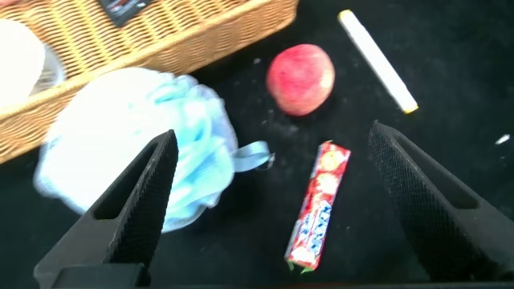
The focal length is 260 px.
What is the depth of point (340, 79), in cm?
32.0
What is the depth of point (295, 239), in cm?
25.4
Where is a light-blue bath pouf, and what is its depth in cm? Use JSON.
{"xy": [120, 152], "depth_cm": 17.8}
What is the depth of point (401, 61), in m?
0.335
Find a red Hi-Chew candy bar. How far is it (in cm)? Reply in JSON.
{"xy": [320, 204], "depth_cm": 26.0}
